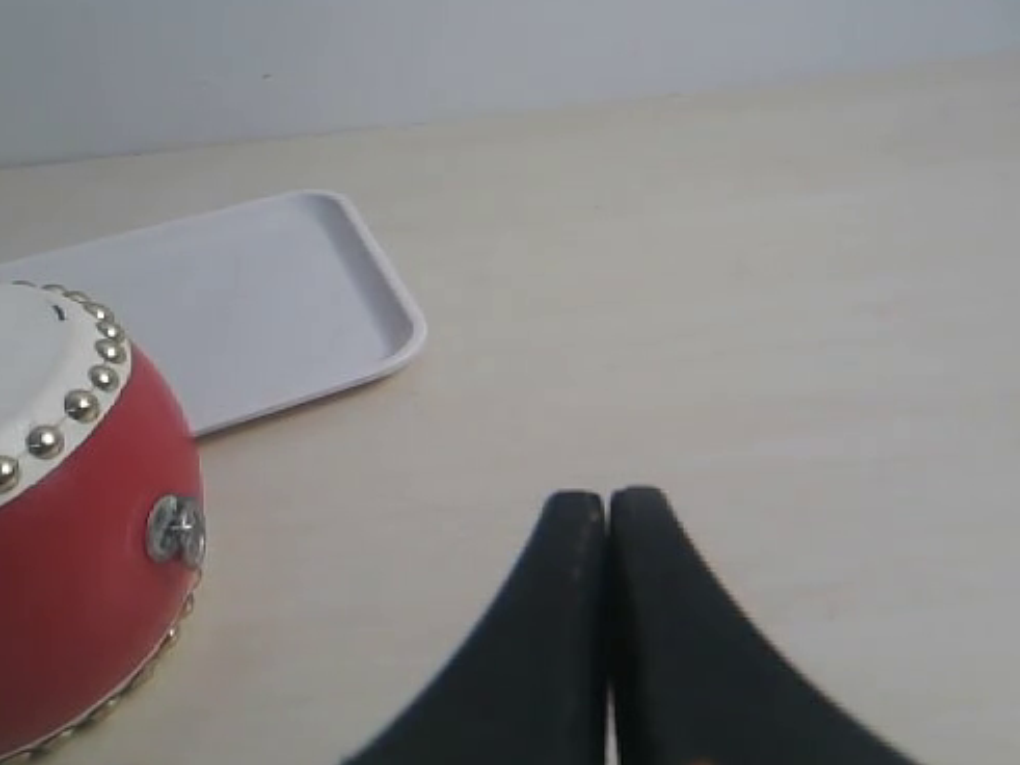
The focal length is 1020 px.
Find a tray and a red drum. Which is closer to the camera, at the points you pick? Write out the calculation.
Tray: at (283, 302), depth ~ 50.2 cm
Red drum: at (34, 591), depth ~ 27.1 cm
Depths: 27.1 < 50.2
Closer: red drum
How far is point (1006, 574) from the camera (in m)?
0.34
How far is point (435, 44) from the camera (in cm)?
65.1
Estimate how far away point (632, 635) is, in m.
0.09
